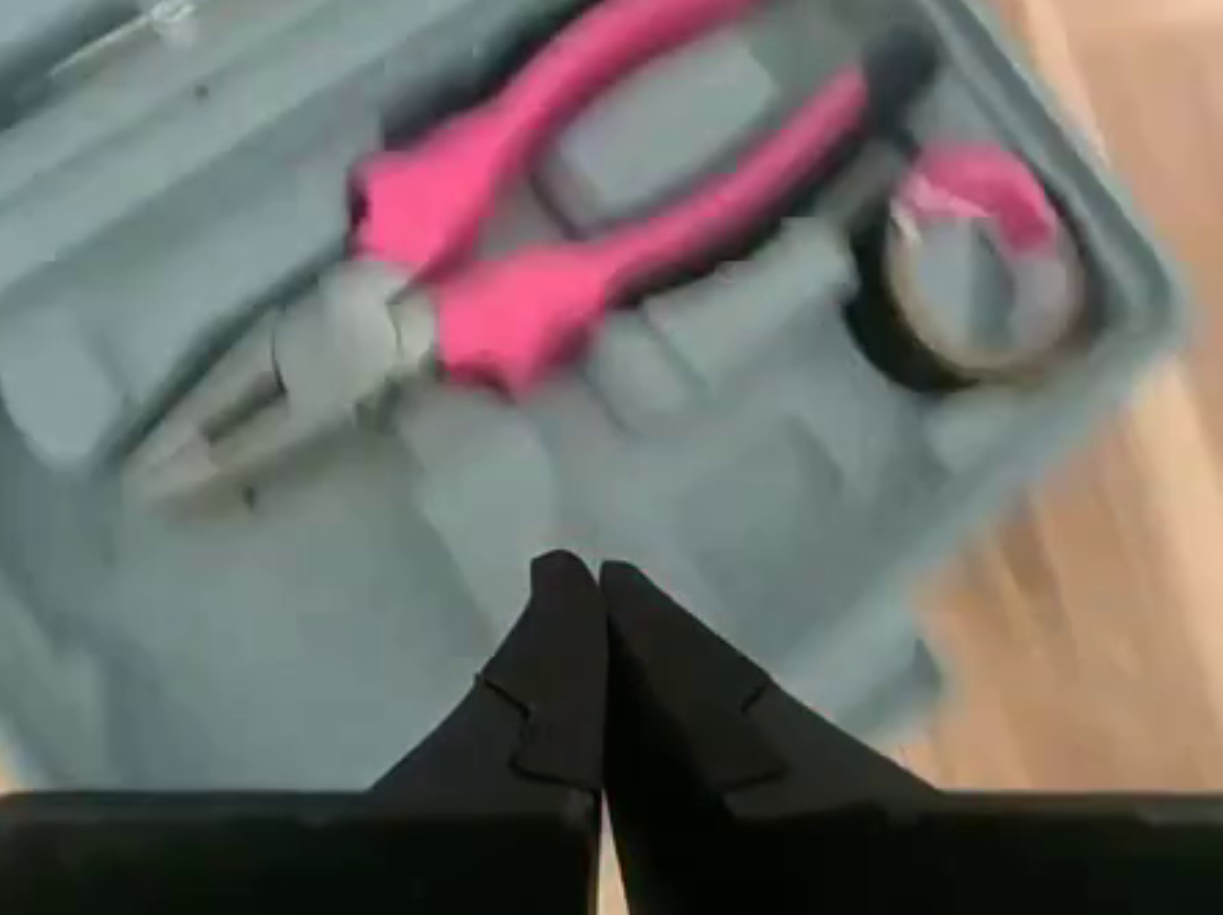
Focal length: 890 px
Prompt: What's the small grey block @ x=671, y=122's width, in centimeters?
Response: 2.2 centimeters.

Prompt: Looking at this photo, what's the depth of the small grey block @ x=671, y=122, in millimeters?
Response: 165 millimeters.

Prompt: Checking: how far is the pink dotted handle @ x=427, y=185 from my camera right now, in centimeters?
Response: 15.3 centimeters.

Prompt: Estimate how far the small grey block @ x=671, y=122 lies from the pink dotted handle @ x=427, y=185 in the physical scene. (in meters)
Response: 0.048 meters.

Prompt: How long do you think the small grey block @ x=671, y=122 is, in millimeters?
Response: 48 millimeters.

